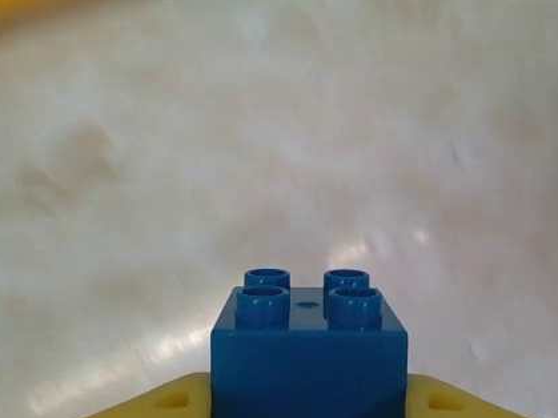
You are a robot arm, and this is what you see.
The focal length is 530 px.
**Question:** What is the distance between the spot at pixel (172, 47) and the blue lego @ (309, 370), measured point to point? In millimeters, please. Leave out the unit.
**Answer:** 175

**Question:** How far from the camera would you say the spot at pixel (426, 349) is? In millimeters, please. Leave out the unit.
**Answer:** 203

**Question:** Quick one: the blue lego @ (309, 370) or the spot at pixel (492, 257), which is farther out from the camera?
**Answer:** spot at pixel (492, 257)

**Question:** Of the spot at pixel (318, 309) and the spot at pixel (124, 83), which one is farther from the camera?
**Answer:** spot at pixel (124, 83)

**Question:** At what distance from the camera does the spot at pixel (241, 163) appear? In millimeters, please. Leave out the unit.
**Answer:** 214

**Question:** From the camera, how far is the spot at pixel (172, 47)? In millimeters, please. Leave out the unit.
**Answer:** 221

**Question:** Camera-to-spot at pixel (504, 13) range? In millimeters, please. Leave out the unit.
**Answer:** 220

